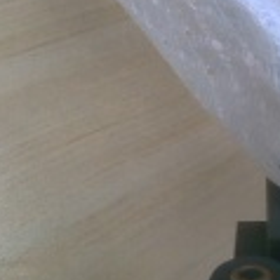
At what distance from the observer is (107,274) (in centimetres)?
13.0

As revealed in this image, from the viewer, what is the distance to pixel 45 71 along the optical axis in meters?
0.14

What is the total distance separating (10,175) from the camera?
0.13 m

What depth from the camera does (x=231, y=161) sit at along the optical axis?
15.8 cm

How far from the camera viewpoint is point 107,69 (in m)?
0.15

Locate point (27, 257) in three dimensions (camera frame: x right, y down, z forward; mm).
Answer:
(-25, 27, 124)

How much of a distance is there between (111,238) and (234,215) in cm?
3.9

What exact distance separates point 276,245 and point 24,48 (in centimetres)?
8.8

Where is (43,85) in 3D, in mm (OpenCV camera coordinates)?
(-23, -13, 138)

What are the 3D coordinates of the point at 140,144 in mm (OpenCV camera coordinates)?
(1, 1, 145)

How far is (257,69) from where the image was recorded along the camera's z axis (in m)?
0.09

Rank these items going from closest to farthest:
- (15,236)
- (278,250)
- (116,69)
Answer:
(278,250)
(15,236)
(116,69)

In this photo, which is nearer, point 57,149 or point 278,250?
point 278,250

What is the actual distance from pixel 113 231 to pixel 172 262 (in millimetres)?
18

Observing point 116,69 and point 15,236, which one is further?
point 116,69

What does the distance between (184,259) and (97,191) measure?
0.099 feet

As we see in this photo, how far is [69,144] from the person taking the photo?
0.14 m

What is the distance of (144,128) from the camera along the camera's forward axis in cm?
14.7

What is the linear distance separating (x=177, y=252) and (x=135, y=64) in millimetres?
55

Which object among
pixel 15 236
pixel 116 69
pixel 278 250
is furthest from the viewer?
pixel 116 69

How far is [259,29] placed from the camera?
0.09 metres
